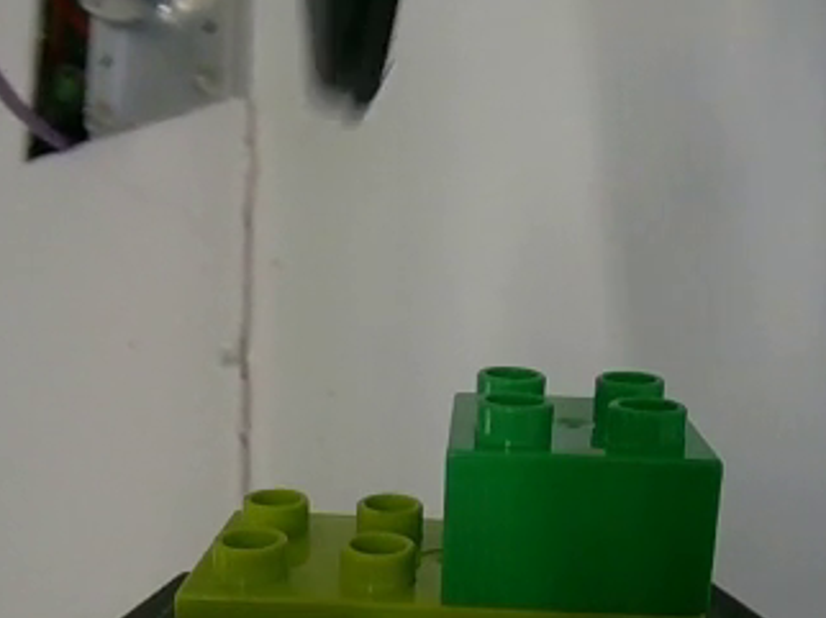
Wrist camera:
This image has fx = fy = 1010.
the green lego at <578, 498>_width: 3.1 cm
